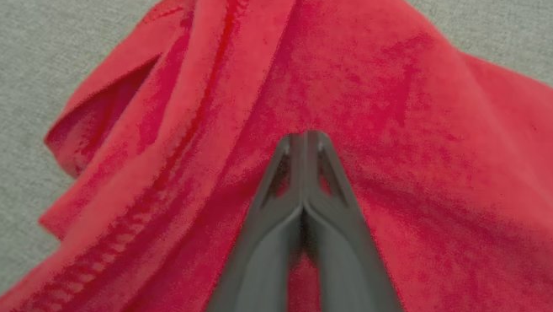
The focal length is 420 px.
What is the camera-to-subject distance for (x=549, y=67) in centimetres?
17.1

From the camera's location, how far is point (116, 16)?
193mm

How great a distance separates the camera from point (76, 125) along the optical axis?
12.3 centimetres

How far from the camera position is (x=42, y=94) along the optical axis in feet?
0.546

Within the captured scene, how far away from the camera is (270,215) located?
79 millimetres

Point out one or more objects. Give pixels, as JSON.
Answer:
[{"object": "red cloth", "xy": [424, 147]}]

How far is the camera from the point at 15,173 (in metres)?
0.148

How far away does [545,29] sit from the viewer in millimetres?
187

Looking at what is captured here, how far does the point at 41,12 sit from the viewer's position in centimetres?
19.6
